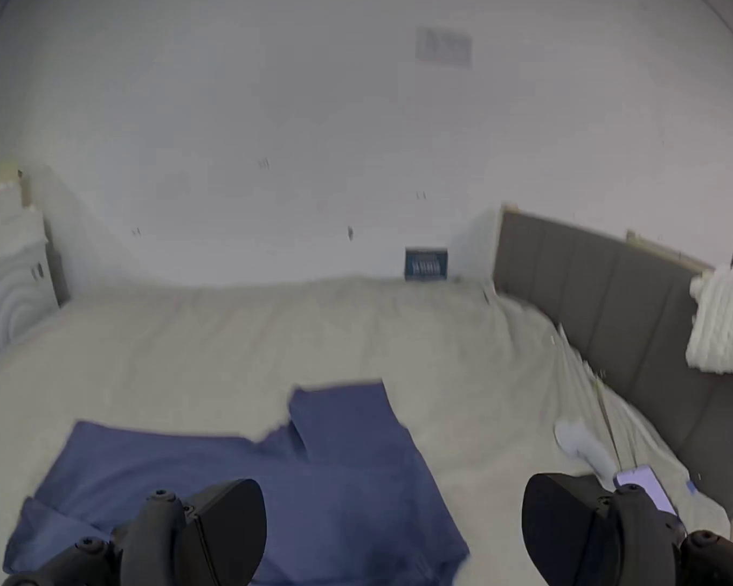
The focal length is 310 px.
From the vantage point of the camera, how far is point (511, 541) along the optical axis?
254 mm

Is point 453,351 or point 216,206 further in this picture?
point 216,206

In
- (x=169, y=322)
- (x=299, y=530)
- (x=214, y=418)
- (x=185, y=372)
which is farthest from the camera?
(x=169, y=322)

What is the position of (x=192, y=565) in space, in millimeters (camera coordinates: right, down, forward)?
(-44, 61, 45)

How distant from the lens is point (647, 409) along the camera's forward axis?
358mm

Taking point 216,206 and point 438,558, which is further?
point 216,206

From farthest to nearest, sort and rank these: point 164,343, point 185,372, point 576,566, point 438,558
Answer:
point 164,343, point 185,372, point 438,558, point 576,566

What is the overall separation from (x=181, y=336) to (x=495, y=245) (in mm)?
1163

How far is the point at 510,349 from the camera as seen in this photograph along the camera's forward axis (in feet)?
2.102

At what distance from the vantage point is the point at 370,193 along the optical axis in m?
1.158

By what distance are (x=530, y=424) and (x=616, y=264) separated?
38.8cm

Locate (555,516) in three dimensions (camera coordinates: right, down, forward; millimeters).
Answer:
(58, 68, 64)

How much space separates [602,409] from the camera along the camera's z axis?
41.9 cm

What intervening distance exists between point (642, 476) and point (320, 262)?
120.3 centimetres

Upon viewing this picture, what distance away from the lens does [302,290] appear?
3.509 feet

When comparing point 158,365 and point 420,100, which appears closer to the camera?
point 158,365

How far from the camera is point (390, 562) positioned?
242mm

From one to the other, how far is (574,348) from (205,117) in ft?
4.846

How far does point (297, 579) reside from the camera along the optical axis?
0.223 meters

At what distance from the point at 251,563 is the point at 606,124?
1762 mm

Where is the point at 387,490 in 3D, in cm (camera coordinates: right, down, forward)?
(2.2, 24.9, 33.2)

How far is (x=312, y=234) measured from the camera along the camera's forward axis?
1.200 meters

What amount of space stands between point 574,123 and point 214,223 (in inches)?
63.15
